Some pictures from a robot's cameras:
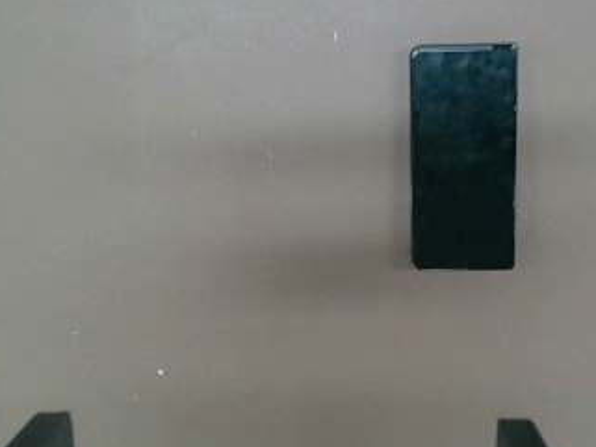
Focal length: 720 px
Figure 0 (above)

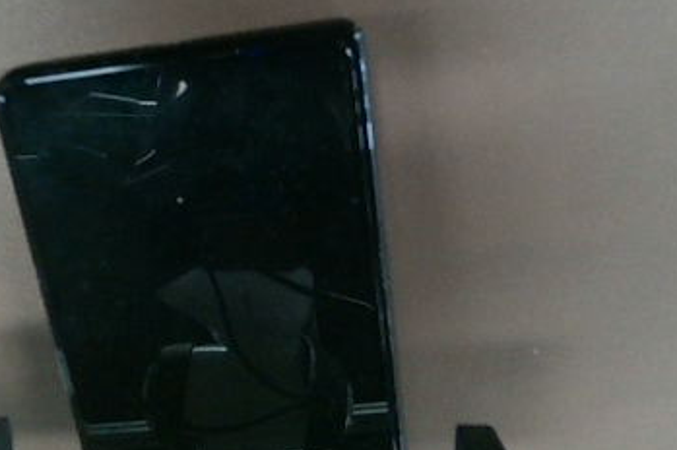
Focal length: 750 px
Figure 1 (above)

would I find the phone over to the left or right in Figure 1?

Left.

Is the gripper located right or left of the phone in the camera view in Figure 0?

Left.

